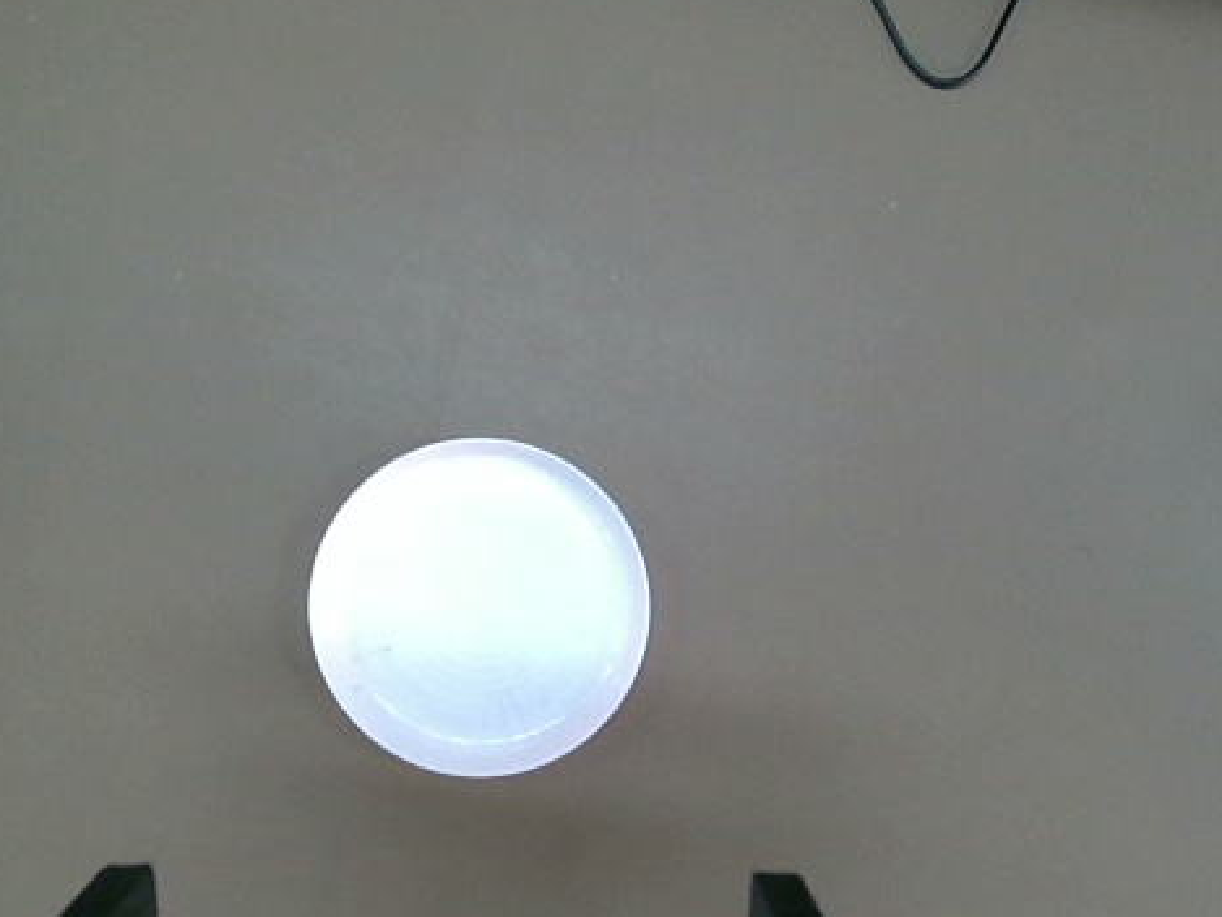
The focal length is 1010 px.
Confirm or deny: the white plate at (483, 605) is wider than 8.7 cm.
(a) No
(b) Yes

b

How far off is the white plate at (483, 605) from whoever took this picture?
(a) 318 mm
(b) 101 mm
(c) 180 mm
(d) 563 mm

d

